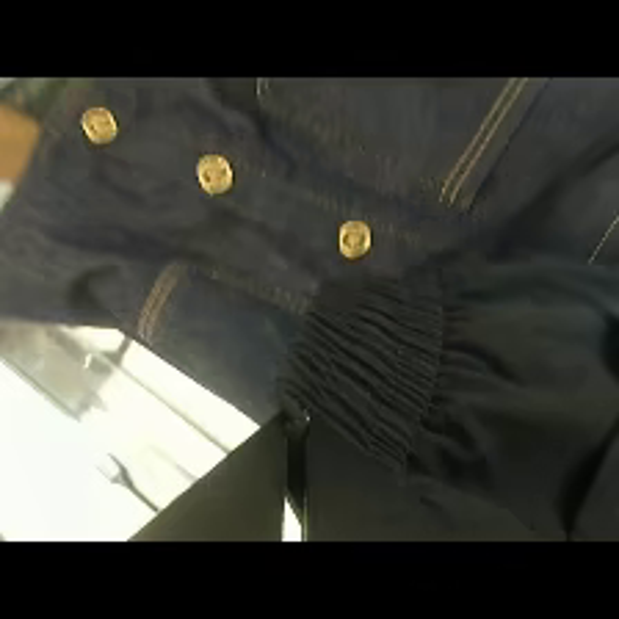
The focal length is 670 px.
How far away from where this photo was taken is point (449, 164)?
1.253ft

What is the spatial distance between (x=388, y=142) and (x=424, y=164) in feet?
0.084

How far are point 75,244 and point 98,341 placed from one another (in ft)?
0.263

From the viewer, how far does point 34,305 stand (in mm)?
403

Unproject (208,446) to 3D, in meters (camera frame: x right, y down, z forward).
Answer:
(-0.052, 0.083, 0.435)

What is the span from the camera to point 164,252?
0.402 m

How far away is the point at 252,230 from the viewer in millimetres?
408

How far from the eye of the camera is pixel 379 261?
1.289 feet

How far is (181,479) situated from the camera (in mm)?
439

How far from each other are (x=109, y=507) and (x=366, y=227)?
0.252 meters

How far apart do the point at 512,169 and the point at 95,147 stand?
25.7 cm

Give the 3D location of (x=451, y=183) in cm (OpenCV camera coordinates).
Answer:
(9.4, -7.9, 38.1)

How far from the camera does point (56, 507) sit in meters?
0.457

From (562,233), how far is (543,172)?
0.036 meters

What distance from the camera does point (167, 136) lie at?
0.424m

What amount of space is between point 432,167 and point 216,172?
0.132 m

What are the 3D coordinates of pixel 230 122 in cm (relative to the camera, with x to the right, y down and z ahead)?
(-3.6, -12.4, 41.6)

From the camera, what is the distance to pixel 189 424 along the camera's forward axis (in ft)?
1.437
